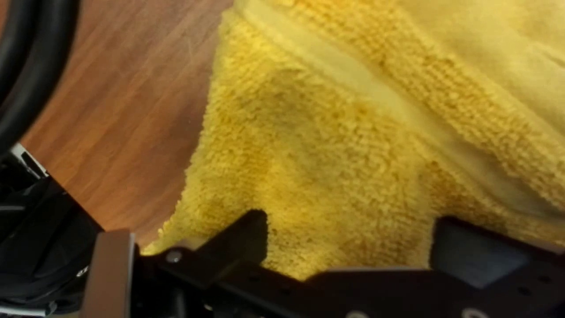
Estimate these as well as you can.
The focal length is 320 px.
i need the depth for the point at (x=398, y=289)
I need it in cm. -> That's 8.7 cm.
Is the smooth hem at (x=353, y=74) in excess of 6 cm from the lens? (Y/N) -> Y
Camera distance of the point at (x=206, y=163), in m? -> Looks like 0.142 m.
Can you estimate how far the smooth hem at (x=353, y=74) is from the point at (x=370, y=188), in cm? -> My estimate is 4.4 cm.
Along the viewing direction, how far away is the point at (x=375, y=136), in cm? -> 12.3 cm from the camera.
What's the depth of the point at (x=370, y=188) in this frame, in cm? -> Looks like 12.8 cm.
